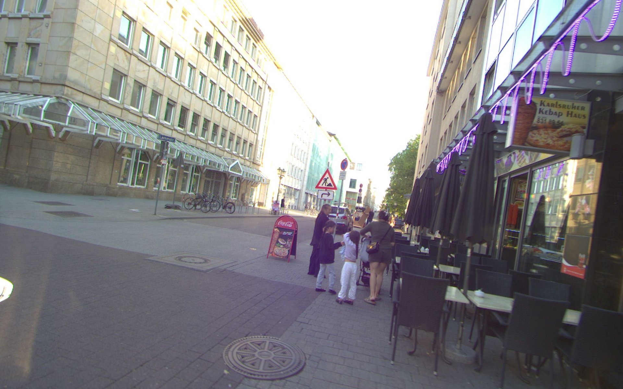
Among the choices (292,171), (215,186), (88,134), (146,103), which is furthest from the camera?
(292,171)

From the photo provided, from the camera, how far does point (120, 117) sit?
58.9 ft

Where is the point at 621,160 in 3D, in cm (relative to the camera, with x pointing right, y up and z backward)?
(365, 48, -378)

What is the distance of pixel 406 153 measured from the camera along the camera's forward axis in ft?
191

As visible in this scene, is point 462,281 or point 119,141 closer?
point 462,281

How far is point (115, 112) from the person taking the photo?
17.7 m

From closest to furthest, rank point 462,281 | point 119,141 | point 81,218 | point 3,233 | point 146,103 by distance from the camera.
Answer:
point 462,281 < point 3,233 < point 81,218 < point 119,141 < point 146,103

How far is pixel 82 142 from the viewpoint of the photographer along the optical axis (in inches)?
634

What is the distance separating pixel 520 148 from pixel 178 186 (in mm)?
23143

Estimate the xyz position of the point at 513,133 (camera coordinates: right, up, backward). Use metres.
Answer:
(2.78, 0.93, -4.43)

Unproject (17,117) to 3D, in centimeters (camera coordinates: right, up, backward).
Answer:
(-1233, 344, -1337)

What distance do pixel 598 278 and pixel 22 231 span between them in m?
10.3

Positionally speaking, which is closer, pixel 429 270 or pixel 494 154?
pixel 494 154

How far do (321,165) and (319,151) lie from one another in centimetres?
436

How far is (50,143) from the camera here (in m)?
14.9

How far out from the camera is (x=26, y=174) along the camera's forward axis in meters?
14.9

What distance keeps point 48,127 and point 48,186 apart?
2557 millimetres

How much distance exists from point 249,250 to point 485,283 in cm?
633

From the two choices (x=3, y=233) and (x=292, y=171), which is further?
(x=292, y=171)

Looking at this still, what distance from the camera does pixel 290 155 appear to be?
4783 cm

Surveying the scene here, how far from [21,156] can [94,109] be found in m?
3.88

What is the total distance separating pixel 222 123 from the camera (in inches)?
1115

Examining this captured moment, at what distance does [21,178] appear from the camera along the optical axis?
49.2ft
